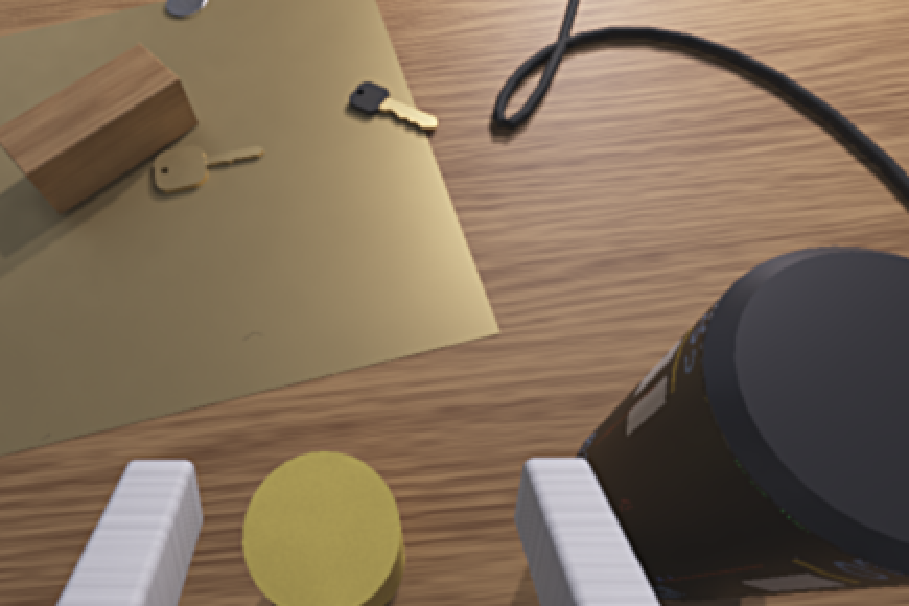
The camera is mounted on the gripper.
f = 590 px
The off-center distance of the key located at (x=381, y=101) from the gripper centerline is 0.012 meters right.
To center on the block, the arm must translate left.
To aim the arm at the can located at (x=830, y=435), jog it 0.084 meters right and 0.020 meters up.
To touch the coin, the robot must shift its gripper 0.103 meters left, 0.091 meters up and 0.320 meters forward.
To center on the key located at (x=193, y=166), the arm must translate left.
